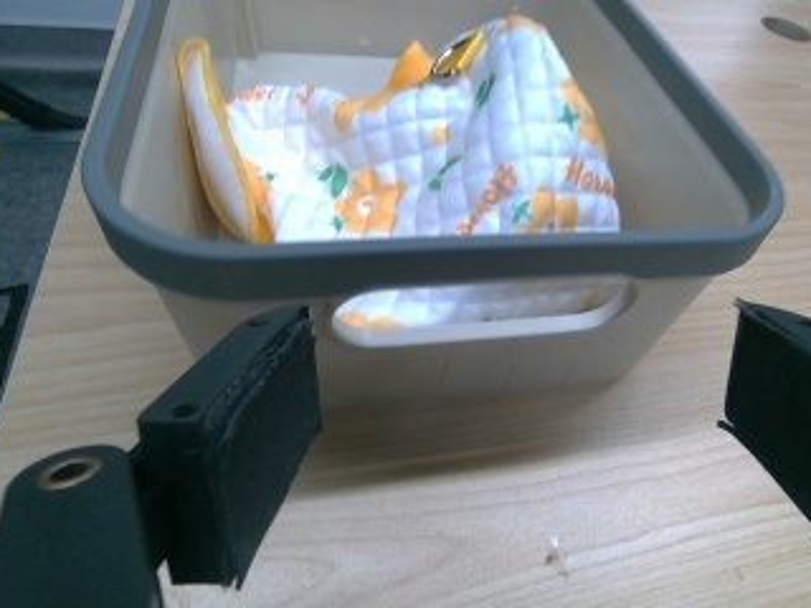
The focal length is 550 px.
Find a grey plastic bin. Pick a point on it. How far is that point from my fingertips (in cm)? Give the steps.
Where the fingertips would meet: at (513, 340), depth ~ 11.4 cm
Grey plastic bin: at (700, 193), depth ~ 20.0 cm
Ahead = object depth - fingertip depth = 20.0 - 11.4 = 8.6 cm
Right of the fingertips ~ 7.6 cm
Down from the fingertips ~ -4.8 cm
Straight-line distance = sqrt(ahead**2 + right**2 + down**2) = sqrt(8.6**2 + 7.6**2 + (-4.8)**2) = 12.4 cm
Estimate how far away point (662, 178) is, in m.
0.221
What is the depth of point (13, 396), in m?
0.180
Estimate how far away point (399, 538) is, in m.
0.173
